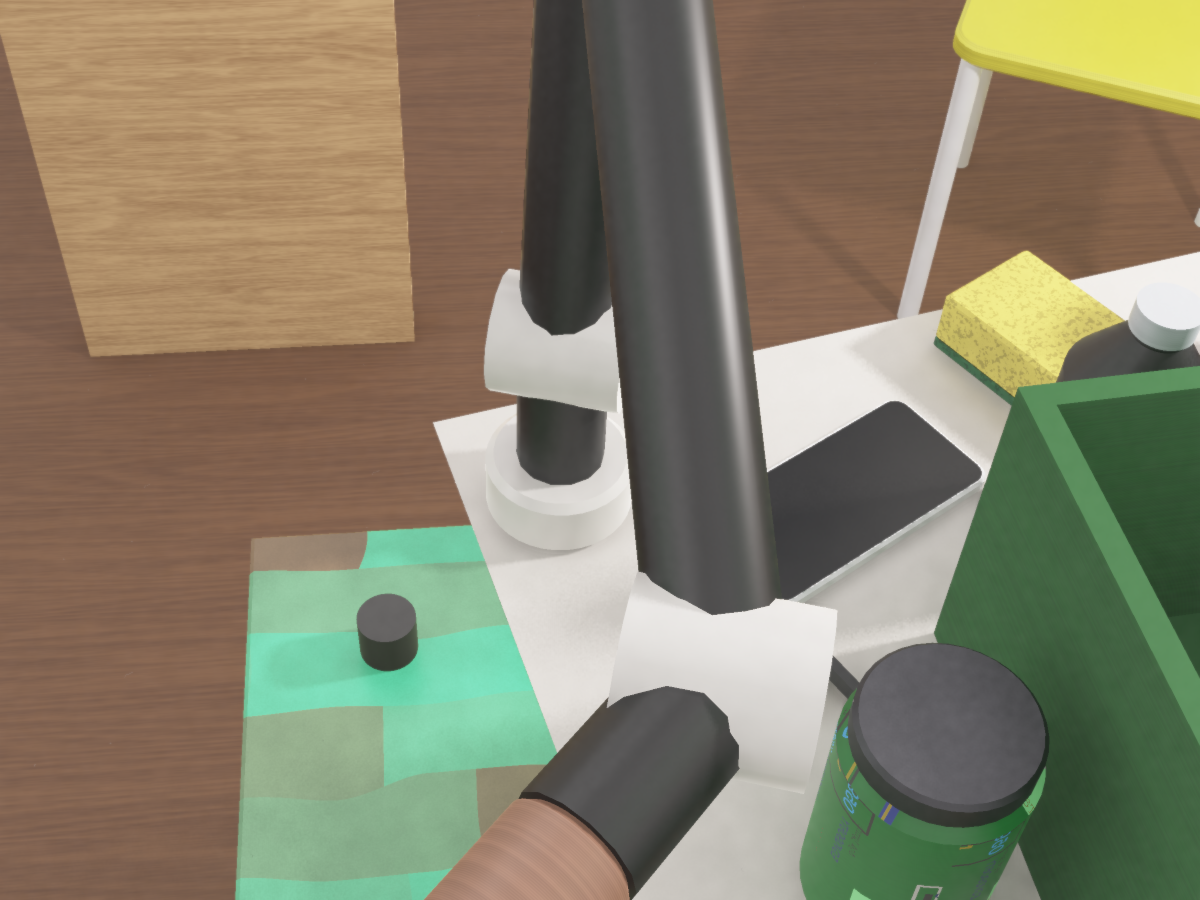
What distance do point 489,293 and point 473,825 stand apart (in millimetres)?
1614

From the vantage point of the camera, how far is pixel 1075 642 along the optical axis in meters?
0.61

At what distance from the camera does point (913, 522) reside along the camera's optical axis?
0.80 meters

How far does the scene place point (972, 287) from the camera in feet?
2.86

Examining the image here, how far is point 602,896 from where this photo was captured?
424 mm

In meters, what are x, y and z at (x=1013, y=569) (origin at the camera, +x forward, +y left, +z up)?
(0.659, -0.172, -0.050)

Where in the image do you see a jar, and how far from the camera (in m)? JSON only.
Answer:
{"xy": [926, 780], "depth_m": 0.561}

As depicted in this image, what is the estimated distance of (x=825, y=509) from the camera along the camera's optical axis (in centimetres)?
79.8

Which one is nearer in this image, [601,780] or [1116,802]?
[601,780]

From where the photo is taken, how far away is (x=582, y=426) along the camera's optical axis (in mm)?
739

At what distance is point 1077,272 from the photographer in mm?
2330

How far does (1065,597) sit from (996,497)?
0.221ft

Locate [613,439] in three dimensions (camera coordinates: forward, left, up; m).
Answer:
(0.788, -0.007, 0.005)

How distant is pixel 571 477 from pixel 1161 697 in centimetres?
30.8

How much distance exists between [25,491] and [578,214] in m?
1.50

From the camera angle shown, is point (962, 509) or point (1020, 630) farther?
point (962, 509)

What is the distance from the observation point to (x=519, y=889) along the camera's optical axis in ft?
1.36
